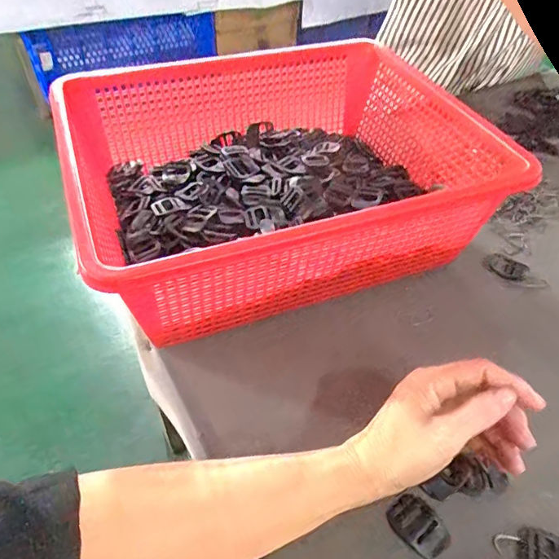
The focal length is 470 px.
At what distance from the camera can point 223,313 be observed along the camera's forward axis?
1.319 ft

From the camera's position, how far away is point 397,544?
12.42 inches

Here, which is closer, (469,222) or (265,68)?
(469,222)

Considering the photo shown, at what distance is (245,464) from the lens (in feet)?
0.988

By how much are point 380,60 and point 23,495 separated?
603 millimetres

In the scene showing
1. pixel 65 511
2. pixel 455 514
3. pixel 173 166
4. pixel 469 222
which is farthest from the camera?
pixel 173 166

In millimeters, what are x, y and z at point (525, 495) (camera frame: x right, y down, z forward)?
(177, 155, 341)

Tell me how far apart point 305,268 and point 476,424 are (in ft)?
0.563

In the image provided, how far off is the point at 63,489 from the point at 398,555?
0.215 metres

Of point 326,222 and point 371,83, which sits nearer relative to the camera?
point 326,222

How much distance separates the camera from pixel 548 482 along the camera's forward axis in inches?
13.73

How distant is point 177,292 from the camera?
0.348 metres

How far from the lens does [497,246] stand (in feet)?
1.749

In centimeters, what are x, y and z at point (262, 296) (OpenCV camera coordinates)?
(-1.4, 1.4, 40.2)

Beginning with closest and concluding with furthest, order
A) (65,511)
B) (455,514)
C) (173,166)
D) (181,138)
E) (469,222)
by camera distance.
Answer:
(65,511) → (455,514) → (469,222) → (173,166) → (181,138)

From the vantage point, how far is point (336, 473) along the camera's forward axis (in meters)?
0.294

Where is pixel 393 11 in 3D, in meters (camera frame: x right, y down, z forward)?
(0.172, -0.405, 0.713)

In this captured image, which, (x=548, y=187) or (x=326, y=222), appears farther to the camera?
(x=548, y=187)

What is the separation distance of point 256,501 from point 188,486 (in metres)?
0.042

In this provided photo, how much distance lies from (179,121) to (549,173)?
48.6cm

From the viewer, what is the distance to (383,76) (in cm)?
62.7

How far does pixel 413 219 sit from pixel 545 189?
1.051 ft

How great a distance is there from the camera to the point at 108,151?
572mm
